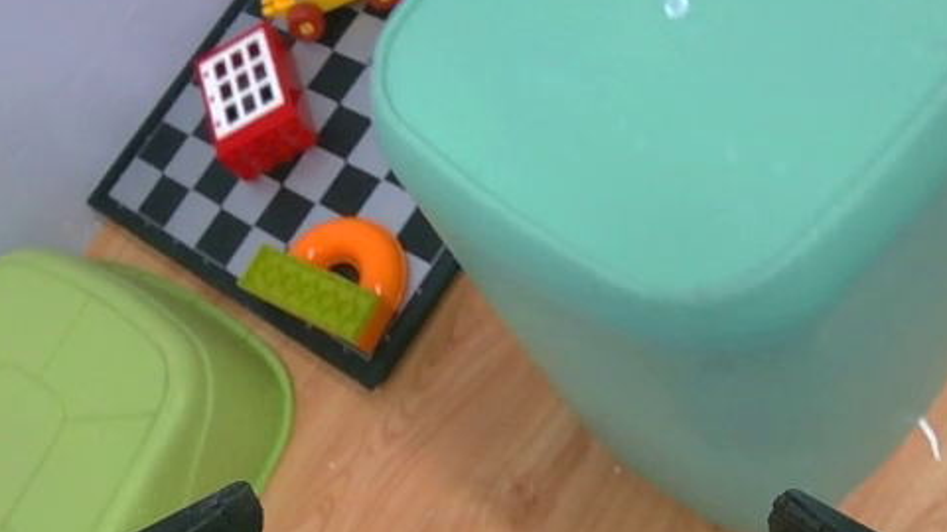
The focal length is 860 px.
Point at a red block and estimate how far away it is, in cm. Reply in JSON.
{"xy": [247, 75], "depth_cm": 59.5}
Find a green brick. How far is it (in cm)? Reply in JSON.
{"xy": [324, 298], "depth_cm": 52.3}
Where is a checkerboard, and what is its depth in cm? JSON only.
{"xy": [208, 215], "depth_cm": 61.3}
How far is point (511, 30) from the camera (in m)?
0.270
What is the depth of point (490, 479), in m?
0.504
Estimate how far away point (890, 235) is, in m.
0.226
